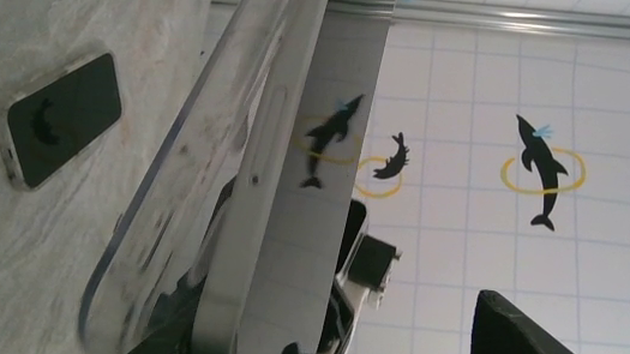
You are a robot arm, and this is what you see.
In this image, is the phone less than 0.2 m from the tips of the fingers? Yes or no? no
